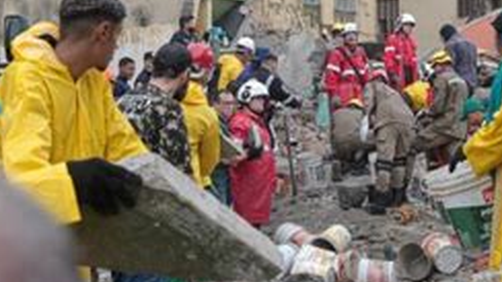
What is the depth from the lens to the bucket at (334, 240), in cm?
848.4
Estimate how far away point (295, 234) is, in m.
8.648
